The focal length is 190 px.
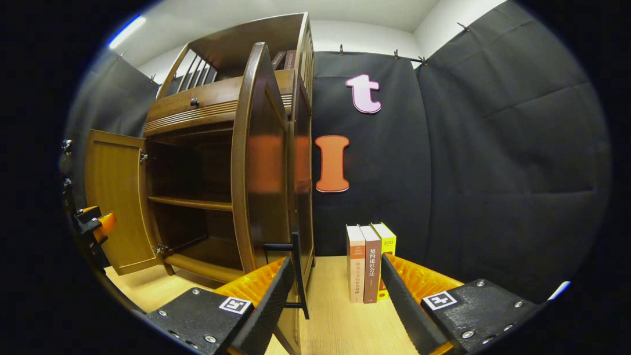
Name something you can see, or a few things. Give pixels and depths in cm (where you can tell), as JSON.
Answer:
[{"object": "wooden floor", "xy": [332, 329]}, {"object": "black cloth wall", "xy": [483, 178], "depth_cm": 57.5}]

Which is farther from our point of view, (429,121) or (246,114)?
(429,121)

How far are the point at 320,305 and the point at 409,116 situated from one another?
44.41 inches

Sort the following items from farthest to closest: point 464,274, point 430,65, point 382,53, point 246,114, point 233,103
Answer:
point 382,53, point 430,65, point 464,274, point 233,103, point 246,114

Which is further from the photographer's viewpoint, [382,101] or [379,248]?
[382,101]

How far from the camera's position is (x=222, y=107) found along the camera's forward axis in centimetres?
43.5

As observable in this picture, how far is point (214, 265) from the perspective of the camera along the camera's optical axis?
1.843 ft

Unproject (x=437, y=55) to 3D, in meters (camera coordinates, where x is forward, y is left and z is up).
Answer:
(0.726, -0.743, 0.869)

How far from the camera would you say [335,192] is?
0.954m

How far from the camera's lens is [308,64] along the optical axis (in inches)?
25.60

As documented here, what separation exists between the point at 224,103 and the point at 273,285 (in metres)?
0.510

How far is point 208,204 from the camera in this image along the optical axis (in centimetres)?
47.5

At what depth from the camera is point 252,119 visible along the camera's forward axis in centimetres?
13.9

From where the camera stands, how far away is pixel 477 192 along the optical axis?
0.607 metres

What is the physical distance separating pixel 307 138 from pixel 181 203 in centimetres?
51.4

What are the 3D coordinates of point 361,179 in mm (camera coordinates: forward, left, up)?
(946, -241, -13)

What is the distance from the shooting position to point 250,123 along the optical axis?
135mm

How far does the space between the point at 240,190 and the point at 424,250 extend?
1.138m
